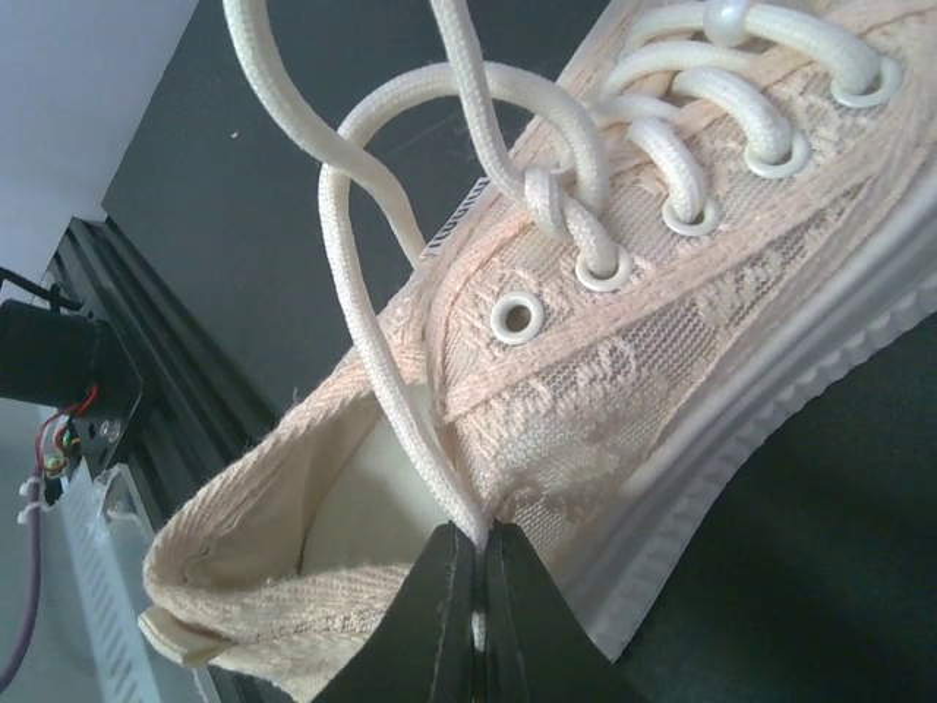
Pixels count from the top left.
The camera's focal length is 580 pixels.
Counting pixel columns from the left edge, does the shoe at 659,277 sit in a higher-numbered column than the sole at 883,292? No.
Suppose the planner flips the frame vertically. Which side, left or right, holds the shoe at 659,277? Right.
